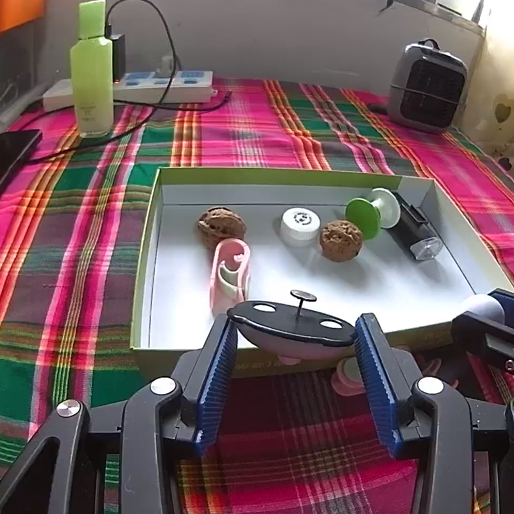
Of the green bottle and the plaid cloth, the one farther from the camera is the green bottle.
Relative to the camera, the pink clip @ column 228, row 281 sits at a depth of 7.6 in.
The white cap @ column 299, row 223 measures 1.0 in across.
